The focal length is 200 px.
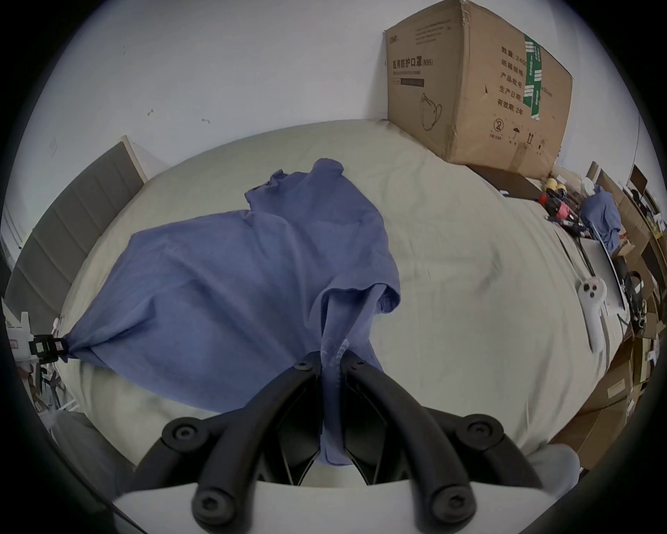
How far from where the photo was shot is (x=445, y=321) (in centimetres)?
18.3

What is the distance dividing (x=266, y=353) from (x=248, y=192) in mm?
293

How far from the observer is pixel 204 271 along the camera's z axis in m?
0.228

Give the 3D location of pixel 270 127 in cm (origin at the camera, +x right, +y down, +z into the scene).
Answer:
(-31.3, -69.7, 79.4)

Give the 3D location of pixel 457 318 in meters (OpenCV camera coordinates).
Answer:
(0.134, 0.055, 0.182)

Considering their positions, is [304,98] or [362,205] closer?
[362,205]

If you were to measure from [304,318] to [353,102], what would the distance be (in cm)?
101.7

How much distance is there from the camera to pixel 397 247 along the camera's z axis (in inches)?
9.83

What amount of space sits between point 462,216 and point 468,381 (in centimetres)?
25.6

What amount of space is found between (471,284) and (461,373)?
0.110 m

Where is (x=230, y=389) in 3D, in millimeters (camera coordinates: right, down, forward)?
(-101, 119, 152)

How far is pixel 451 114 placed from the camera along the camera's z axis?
34.1 centimetres

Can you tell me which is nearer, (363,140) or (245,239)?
(245,239)

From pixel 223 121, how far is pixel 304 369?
45.13 inches

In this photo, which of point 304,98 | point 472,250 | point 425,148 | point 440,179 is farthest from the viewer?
point 304,98

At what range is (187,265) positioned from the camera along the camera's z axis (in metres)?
0.236

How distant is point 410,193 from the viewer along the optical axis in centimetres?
32.5

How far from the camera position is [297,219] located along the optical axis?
27.7cm

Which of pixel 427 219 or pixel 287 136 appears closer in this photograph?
pixel 427 219

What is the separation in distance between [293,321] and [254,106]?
1.031 meters

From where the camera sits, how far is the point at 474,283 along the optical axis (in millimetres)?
205

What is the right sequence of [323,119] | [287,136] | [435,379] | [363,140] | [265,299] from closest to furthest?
[435,379]
[265,299]
[363,140]
[287,136]
[323,119]

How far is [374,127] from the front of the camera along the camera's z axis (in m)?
0.651
